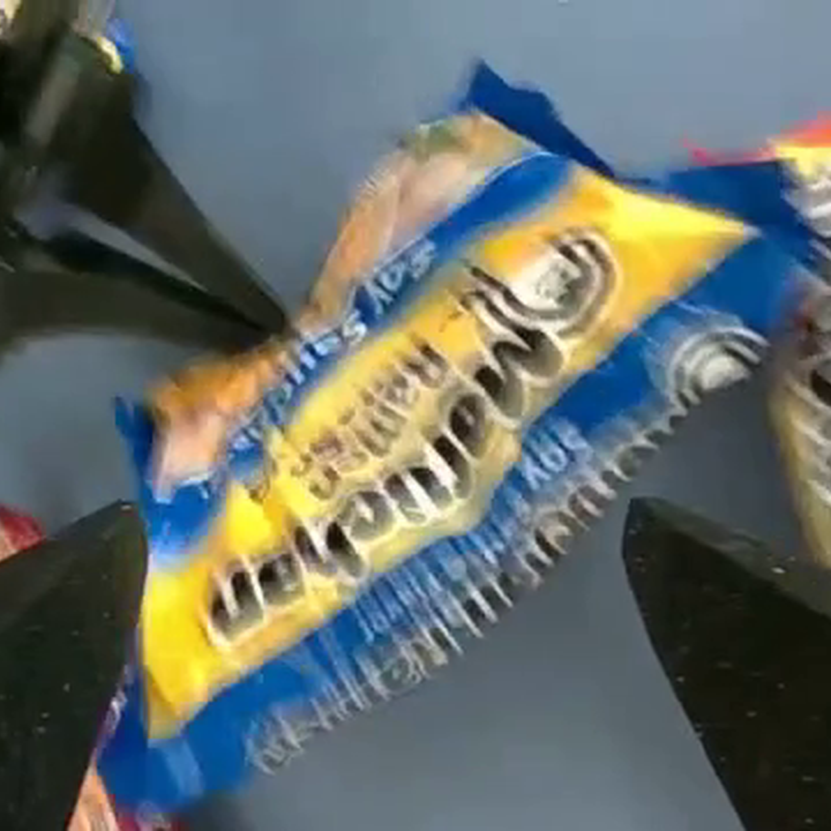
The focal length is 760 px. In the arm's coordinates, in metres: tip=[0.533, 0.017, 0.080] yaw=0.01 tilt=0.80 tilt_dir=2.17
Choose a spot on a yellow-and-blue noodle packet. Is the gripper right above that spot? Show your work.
Yellow-and-blue noodle packet: at (379, 462)
Going straight down, the gripper lands at: (475, 551)
Error right in the image ≈ -0.018 m
Error up in the image ≈ 0.018 m
Image right, in the arm's axes = (cos(yaw), sin(yaw)) = (cos(0.01), sin(0.01)) = (1.000, 0.010)
Image up, in the arm's axes = (-sin(yaw), cos(yaw)) = (-0.010, 1.000)
Move = error right × image right + error up × image up = -0.018 × (1.000, 0.010) + 0.018 × (-0.010, 1.000) = (-0.018, 0.018) m
Target = tip + move = (0.533, 0.017) + (-0.018, 0.018) = (0.515, 0.035) m
Distance to move = √((-0.018)² + 0.018²) = 0.025 m
Lined up (within 0.02 m)? 0.025 ≥ 0.02, so no
